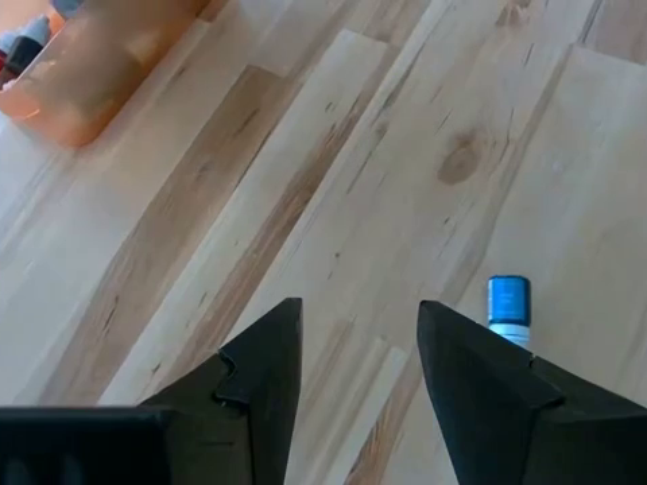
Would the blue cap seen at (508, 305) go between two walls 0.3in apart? No
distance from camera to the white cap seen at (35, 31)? 11.9in
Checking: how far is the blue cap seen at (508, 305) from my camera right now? 8.1in
